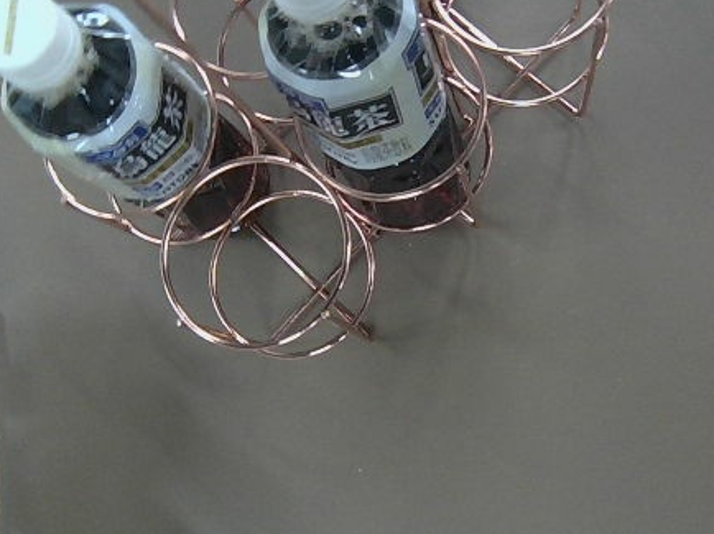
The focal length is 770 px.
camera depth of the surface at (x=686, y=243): 16.1 inches
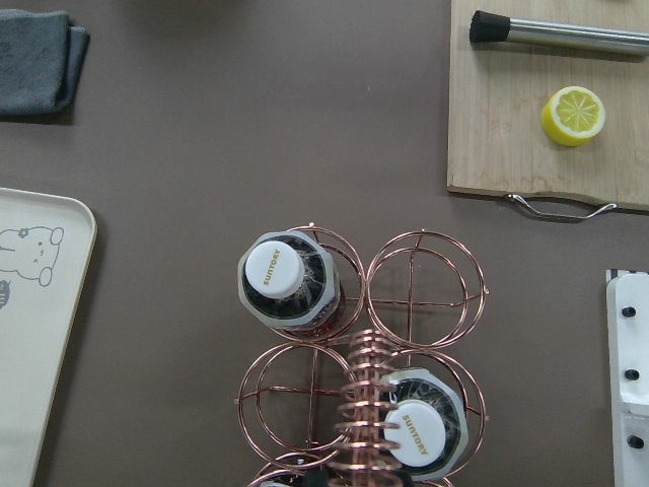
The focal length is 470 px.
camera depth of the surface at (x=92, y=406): 17.2 inches
